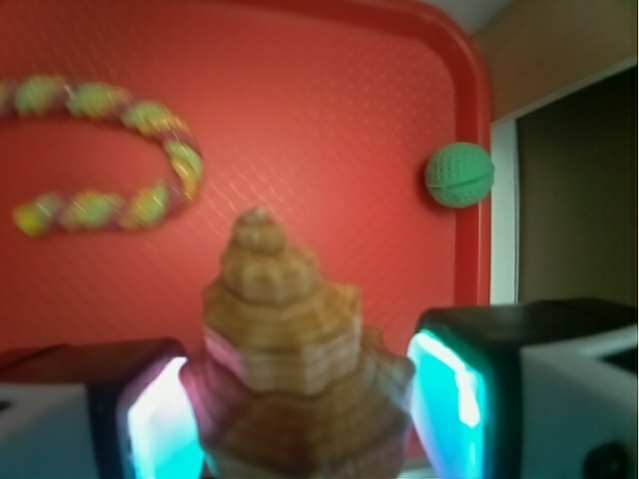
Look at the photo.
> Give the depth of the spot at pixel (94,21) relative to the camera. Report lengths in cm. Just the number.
18.0
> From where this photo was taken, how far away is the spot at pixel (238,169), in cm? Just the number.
19.7
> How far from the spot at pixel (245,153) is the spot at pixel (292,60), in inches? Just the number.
2.7
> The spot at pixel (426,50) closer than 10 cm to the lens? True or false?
false
